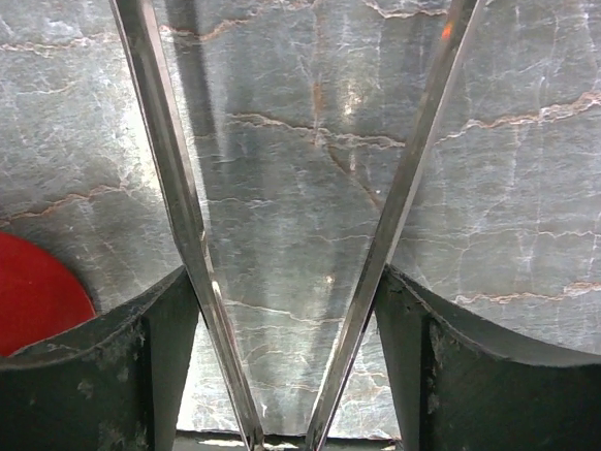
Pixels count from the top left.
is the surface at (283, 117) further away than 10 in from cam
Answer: no
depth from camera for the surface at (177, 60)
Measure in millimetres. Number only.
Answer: 125
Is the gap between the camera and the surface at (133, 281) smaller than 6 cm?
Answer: no
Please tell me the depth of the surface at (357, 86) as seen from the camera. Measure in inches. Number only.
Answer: 5.1
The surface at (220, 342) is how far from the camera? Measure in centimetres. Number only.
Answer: 15.9
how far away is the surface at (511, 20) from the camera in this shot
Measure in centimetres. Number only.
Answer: 12.2
